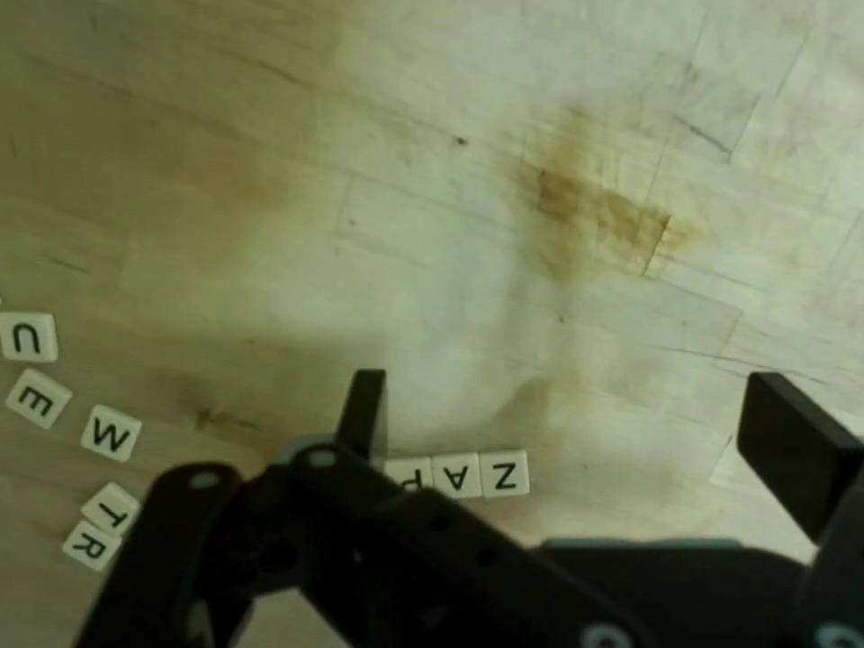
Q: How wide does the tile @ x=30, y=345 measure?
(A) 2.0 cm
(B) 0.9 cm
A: (A) 2.0 cm
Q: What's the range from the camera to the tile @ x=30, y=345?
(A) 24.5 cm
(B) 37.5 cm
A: (A) 24.5 cm
